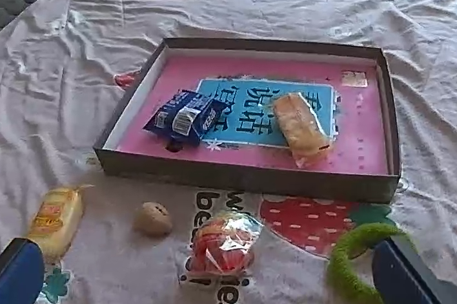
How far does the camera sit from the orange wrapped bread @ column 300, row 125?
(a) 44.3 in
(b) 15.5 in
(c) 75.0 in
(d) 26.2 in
b
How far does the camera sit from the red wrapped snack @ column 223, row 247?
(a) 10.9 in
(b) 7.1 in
a
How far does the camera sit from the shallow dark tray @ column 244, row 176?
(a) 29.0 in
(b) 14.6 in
b
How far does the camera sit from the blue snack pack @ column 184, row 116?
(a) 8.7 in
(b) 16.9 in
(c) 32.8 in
b
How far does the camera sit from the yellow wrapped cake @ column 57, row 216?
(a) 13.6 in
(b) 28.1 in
a
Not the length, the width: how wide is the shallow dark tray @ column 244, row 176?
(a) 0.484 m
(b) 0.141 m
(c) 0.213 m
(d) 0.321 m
d
